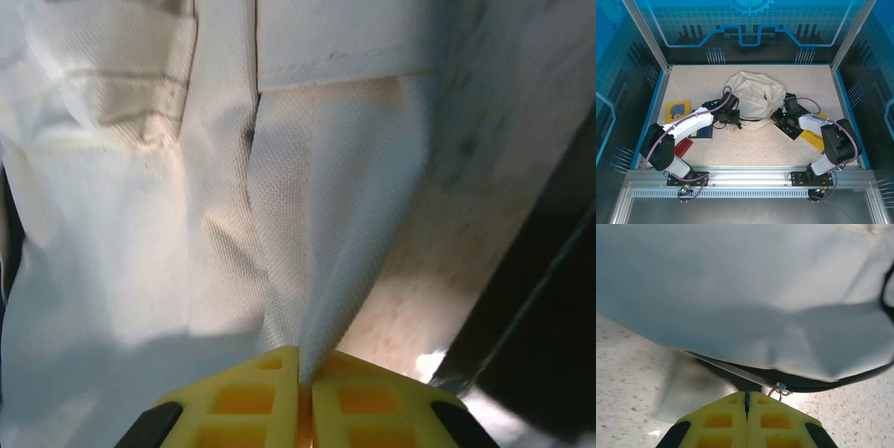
Prompt: What's the distance between the gripper's fingertips and the cream backpack @ (307, 233)?
Response: approx 3.3 cm

